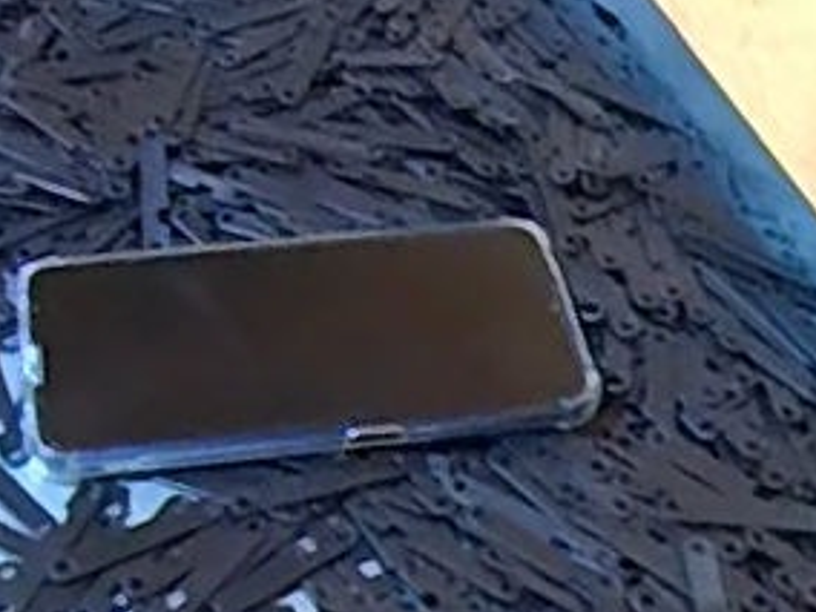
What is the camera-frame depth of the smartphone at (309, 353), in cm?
47.1
